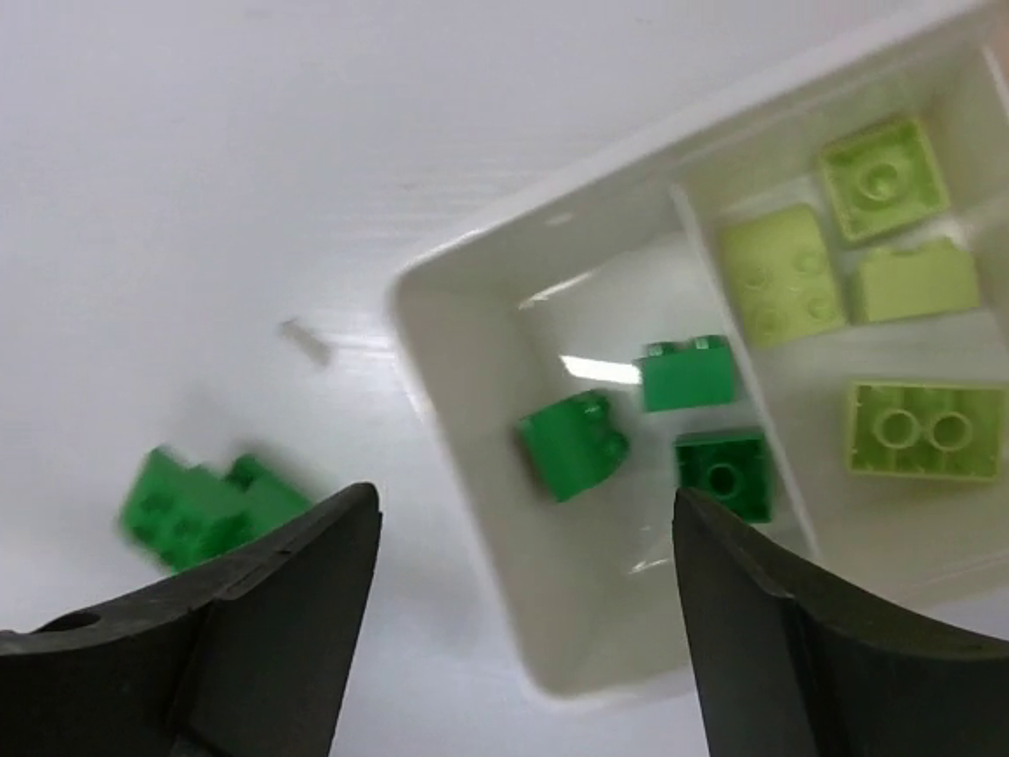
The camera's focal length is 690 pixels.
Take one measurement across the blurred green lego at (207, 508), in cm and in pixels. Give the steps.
True size ≈ 6.1 cm
Endpoints: (166, 565), (248, 454)
Size in the image = √((248 - 166)² + (565 - 454)²) = 138 px
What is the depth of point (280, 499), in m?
0.301
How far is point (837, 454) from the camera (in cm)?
25.0
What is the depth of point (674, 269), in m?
0.262
